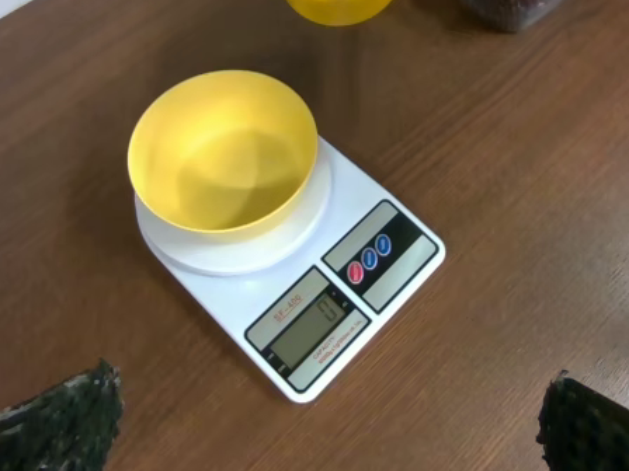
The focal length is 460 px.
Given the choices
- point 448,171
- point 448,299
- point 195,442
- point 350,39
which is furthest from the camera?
point 350,39

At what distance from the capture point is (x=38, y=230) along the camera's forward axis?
37.0 cm

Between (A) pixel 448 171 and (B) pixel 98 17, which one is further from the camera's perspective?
(B) pixel 98 17

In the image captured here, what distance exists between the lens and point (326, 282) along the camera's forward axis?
1.035 feet

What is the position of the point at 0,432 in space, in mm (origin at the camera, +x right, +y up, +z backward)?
(-45, -29, -68)

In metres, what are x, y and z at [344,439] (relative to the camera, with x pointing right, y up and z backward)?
(0.020, -0.133, -0.294)

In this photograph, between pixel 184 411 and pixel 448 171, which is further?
pixel 448 171

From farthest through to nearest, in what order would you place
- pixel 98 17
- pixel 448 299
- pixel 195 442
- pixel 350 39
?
pixel 98 17 → pixel 350 39 → pixel 448 299 → pixel 195 442

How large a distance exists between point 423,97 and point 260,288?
22.4cm

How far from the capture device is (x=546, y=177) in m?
0.361

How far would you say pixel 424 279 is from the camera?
0.318m

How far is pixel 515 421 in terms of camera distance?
291 millimetres

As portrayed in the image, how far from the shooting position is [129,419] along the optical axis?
308 millimetres

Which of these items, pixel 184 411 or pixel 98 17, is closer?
pixel 184 411

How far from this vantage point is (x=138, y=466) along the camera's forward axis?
0.972 ft

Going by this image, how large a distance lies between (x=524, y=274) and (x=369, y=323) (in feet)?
0.408

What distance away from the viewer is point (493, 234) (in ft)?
1.129

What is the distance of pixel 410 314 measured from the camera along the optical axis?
0.323m

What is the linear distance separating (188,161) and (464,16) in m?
0.304

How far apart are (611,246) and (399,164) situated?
0.572 feet

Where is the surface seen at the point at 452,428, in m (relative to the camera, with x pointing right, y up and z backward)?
(0.091, -0.126, -0.292)

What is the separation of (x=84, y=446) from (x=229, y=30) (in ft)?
1.428

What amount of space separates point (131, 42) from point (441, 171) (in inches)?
12.60
